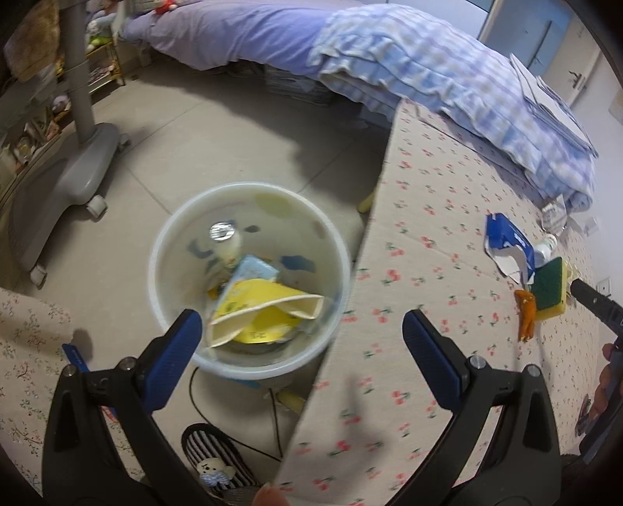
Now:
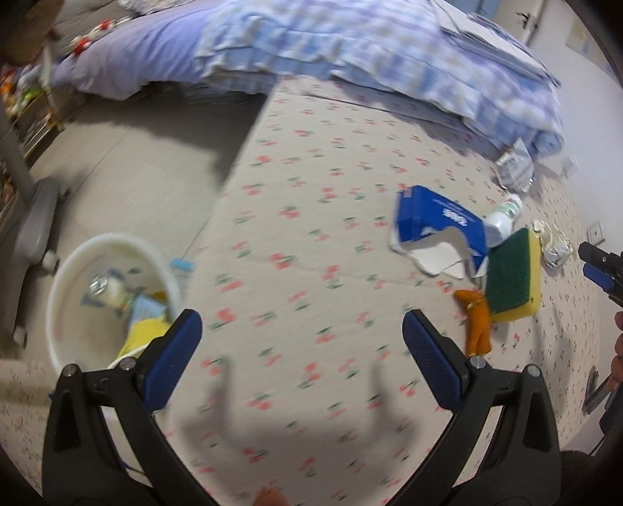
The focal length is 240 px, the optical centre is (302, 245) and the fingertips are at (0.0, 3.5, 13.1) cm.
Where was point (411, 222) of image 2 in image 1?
[499, 236]
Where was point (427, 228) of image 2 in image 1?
[507, 242]
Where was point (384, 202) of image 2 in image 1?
[479, 220]
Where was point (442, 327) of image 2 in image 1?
[507, 314]
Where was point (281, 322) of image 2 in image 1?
[429, 286]
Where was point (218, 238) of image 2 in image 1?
[384, 214]
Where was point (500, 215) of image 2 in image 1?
[544, 246]
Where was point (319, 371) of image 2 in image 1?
[449, 326]
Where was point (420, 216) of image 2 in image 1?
[504, 233]
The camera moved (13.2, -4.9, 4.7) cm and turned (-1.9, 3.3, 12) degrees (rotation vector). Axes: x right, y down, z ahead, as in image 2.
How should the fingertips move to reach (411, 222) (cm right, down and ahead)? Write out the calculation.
Match in image 1: (499, 236)
Lens distortion: too large to triangulate
Estimated depth ≈ 19.6 cm
Right of the camera ≈ 9.7 cm
Down from the camera ≈ -2.0 cm
Offset = (right, down, depth) - fingertips = (9.7, -2.0, 19.6) - (0.0, 3.5, 13.1) = (9.7, -5.5, 6.5) cm
Is that point where the fingertips would close? no
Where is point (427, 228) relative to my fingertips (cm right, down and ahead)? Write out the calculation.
Match in image 1: (507, 242)
Lens distortion: too large to triangulate
Estimated depth ≈ 19.1 cm
Right of the camera ≈ 11.0 cm
Down from the camera ≈ -1.5 cm
Offset = (right, down, depth) - fingertips = (11.0, -1.5, 19.1) - (0.0, 3.5, 13.1) = (11.0, -5.0, 6.0) cm
Is that point where the fingertips would close? no
